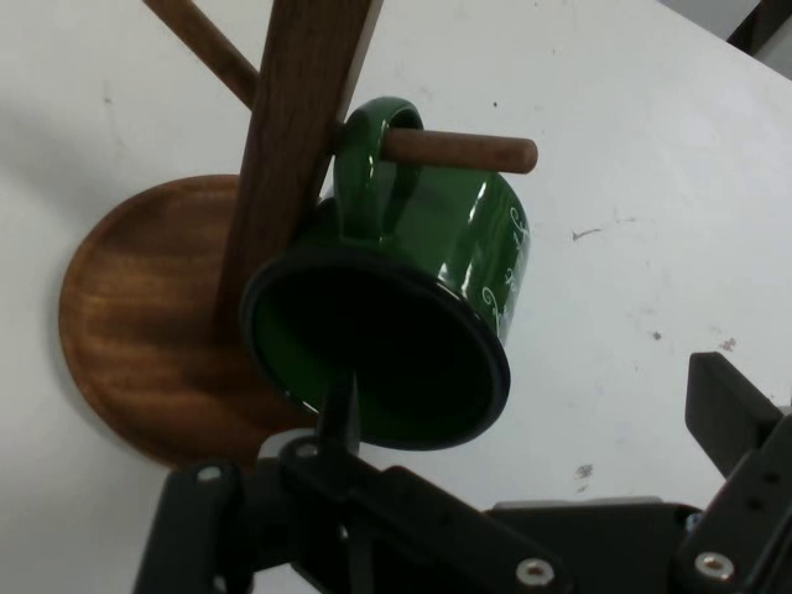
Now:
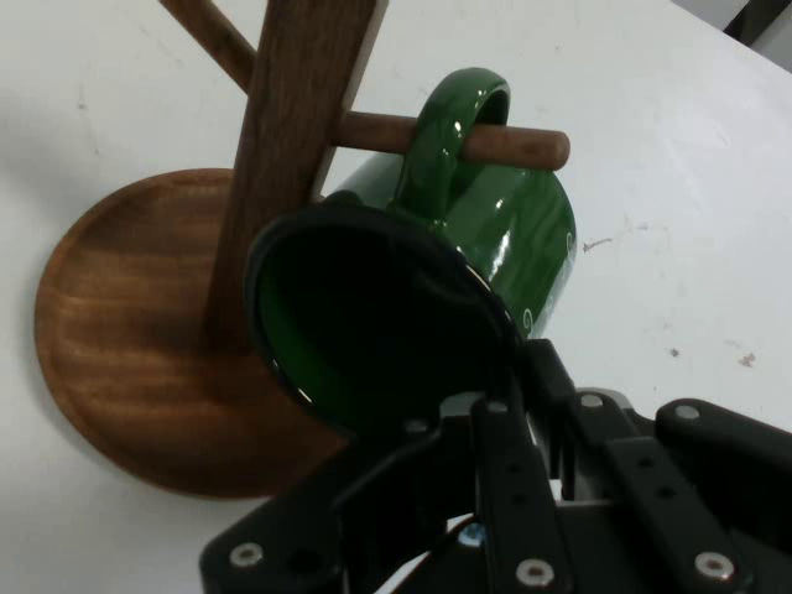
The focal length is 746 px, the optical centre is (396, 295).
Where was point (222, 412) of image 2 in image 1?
[232, 400]
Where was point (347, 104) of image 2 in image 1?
[340, 117]
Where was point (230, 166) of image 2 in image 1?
[237, 174]
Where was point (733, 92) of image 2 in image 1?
[722, 90]
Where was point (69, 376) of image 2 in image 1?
[92, 368]
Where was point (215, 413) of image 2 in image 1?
[226, 401]
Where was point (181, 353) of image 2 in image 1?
[193, 346]
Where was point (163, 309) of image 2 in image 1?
[177, 306]
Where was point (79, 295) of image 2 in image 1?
[99, 293]
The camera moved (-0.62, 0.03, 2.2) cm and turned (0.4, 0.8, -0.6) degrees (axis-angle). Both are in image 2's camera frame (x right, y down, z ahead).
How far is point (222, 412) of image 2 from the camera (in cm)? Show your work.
In image 1: (232, 400)
Lens distortion: small
Corrected for the turn = (232, 400) rotated by (-0.4, -0.8, 0.6) degrees = (220, 404)
Parallax in y = 404 − 412 = -8 px, too small to triangulate
Depth by eye ≈ 28.9 cm
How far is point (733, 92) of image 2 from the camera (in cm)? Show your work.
In image 1: (722, 90)
Lens distortion: small
Corrected for the turn = (722, 90) rotated by (-0.4, -0.8, 0.6) degrees = (711, 100)
Parallax in x = 711 − 733 = -22 px
Pixels from centre = 711 − 396 = 315 px
Depth = (focal length × move right − pixels from centre × move ahead) ÷ parallax = (746 × (-0.62) − 315 × 2.2) ÷ (-22) = (-462.52 − 693) ÷ (-22) = -1155.52 ÷ (-22) = 52.5 cm
